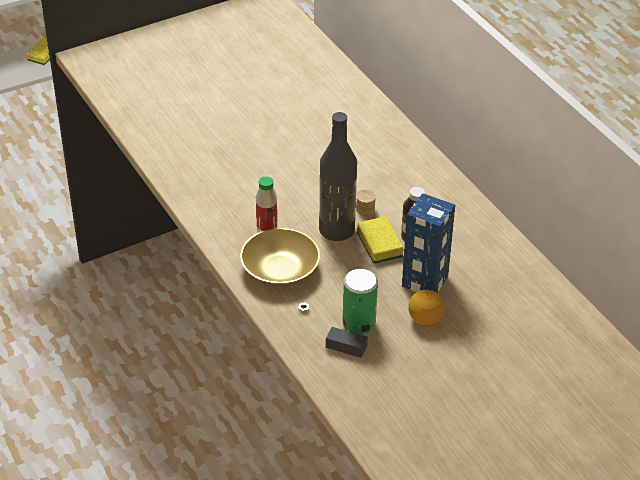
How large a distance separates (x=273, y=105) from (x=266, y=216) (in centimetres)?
45.2

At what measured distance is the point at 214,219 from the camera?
3026mm

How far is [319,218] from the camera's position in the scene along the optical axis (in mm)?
2980

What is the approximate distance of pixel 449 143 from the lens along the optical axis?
3.413 m

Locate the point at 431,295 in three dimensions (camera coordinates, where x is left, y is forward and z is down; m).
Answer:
(-0.218, 2.775, 0.108)

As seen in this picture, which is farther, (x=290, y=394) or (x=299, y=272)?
(x=290, y=394)

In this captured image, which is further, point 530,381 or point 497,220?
point 497,220

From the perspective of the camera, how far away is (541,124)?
3024 mm

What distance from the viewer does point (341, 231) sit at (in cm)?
296.3

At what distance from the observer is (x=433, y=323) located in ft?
9.140

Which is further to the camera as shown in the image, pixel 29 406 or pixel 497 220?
pixel 29 406

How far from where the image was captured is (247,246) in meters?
2.920

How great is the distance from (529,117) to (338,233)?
0.490m

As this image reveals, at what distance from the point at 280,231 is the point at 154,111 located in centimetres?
53.6

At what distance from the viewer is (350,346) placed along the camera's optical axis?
2730 millimetres

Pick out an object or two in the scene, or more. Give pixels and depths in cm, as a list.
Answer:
- bowl (280, 256): 294.0 cm
- bottle (266, 205): 292.9 cm

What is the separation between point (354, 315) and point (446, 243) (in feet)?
0.780

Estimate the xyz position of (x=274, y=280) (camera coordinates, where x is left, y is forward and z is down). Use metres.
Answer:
(0.092, 2.888, 0.082)
